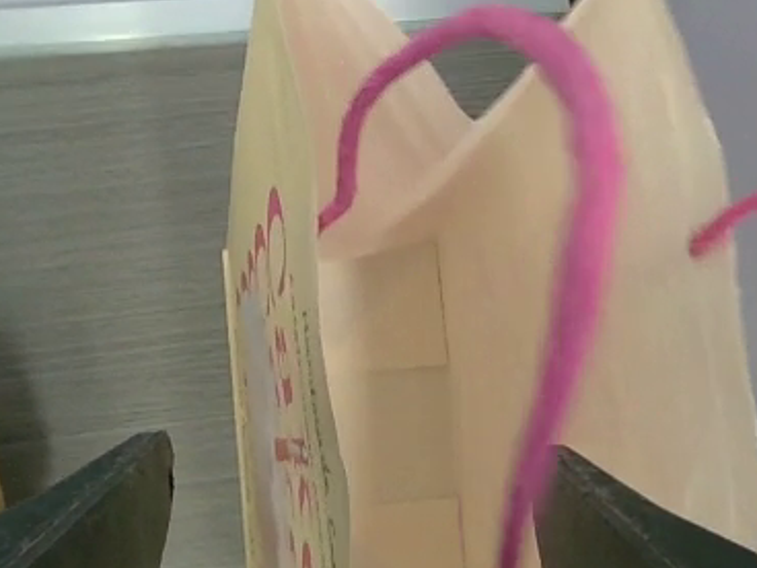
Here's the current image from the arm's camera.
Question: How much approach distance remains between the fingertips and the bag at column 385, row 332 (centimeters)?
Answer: 19.2 cm

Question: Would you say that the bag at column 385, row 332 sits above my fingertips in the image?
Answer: yes

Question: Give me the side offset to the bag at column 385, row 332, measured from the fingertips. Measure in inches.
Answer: 0.5 in to the right

